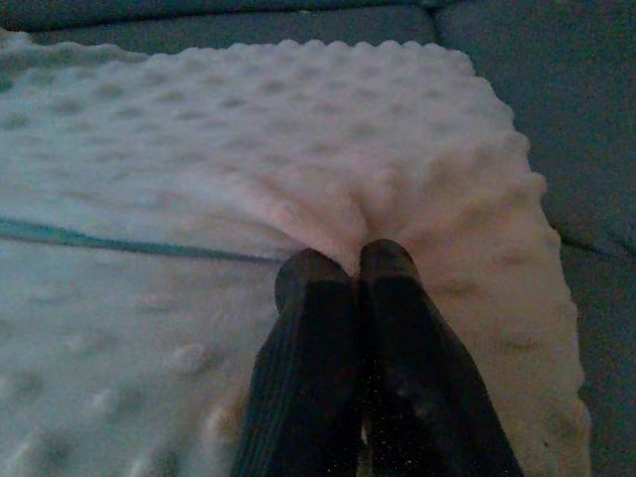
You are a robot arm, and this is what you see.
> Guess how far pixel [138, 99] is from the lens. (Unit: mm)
174 millimeters
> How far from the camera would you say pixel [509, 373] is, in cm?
9.1 centimeters
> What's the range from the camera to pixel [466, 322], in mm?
100 millimeters
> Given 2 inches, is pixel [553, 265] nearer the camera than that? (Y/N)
N
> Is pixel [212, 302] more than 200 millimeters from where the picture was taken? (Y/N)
N
